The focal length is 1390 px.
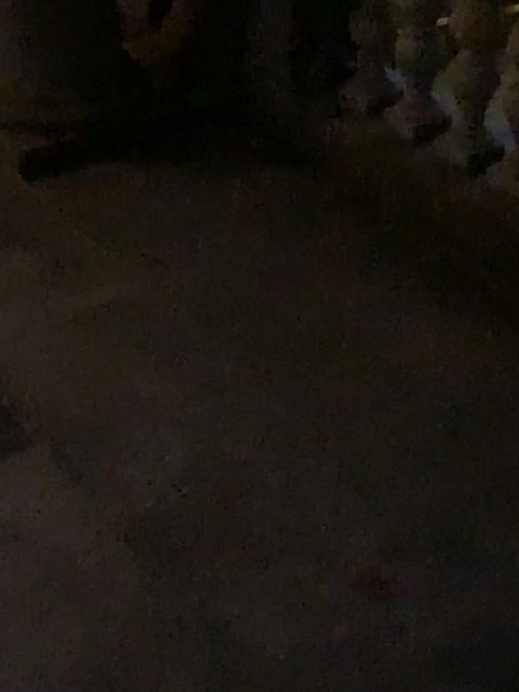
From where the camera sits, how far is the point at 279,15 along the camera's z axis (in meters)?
4.25

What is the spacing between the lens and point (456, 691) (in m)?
2.59

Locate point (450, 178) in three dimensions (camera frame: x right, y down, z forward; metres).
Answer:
(0.53, -0.47, 3.85)

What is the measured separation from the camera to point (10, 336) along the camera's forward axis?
140 inches

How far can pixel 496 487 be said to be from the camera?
3.06m

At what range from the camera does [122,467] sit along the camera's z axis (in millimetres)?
3141

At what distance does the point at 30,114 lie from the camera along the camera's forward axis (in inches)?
170

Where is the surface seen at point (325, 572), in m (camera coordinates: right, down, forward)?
(0.13, 0.45, 2.86)

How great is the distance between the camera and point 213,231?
397 cm

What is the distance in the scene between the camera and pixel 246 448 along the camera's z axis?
319 centimetres

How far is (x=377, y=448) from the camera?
319cm
